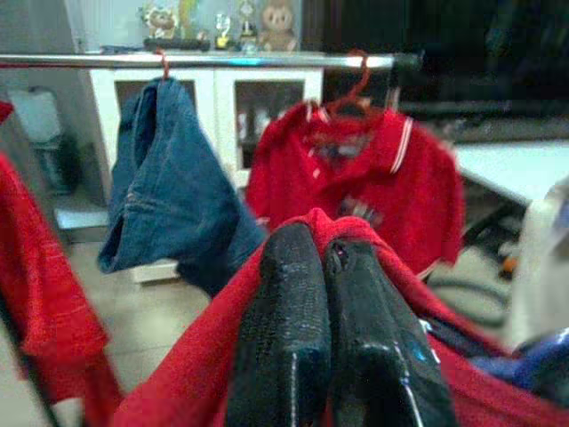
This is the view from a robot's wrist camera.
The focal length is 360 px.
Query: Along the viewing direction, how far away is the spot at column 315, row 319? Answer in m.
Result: 0.061
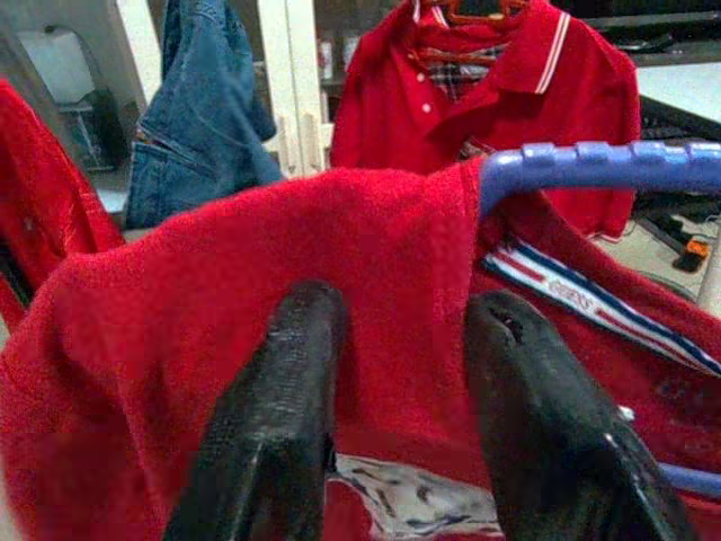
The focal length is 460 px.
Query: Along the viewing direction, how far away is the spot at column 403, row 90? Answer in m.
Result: 0.637
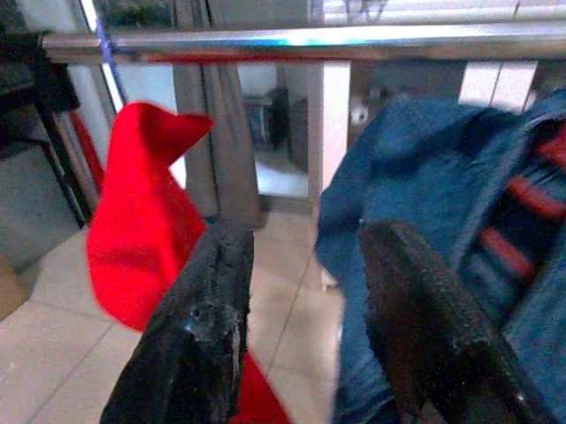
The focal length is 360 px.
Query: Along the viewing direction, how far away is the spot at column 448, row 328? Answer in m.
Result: 0.061
